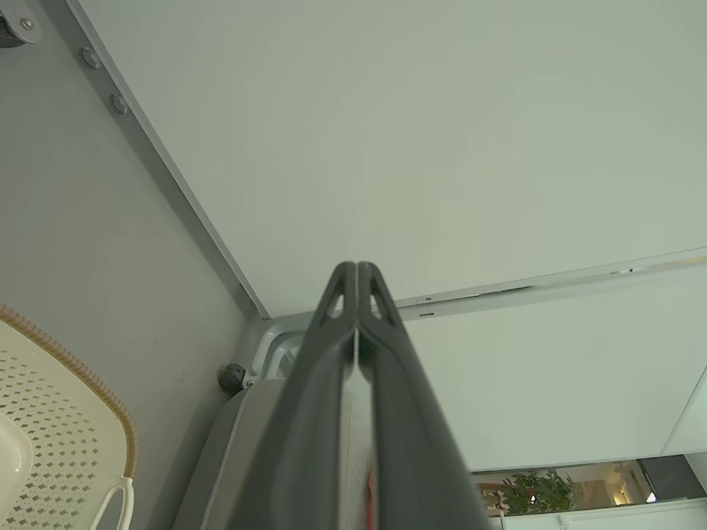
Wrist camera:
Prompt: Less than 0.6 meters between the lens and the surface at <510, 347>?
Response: no

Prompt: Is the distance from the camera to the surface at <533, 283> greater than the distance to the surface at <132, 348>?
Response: yes

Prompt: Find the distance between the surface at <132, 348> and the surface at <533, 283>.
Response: Straight line: 0.806 meters.

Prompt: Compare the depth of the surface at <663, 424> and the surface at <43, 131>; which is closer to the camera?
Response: the surface at <43, 131>

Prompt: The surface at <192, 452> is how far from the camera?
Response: The surface at <192, 452> sits about 0.677 meters away.

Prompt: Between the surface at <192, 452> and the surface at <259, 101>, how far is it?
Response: It comes to 0.650 meters.

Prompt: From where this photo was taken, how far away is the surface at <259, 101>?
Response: It's about 0.577 meters away.

